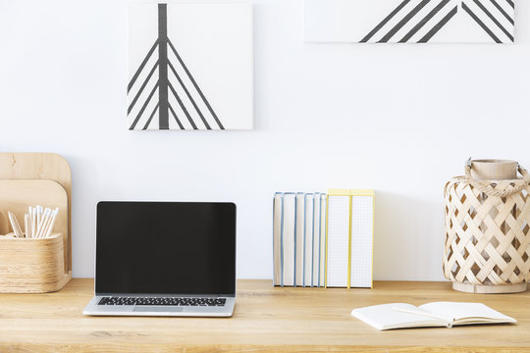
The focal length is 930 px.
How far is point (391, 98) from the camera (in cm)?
222.5
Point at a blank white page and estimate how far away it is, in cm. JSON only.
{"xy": [394, 317], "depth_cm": 189.2}
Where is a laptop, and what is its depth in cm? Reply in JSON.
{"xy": [164, 260], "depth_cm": 205.3}
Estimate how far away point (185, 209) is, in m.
2.059
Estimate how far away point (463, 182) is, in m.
2.099
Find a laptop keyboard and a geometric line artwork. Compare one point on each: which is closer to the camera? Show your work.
Laptop keyboard: pixel (163, 301), depth ≈ 200.3 cm
Geometric line artwork: pixel (167, 83), depth ≈ 221.4 cm
Comparison: 200.3 < 221.4
Answer: laptop keyboard
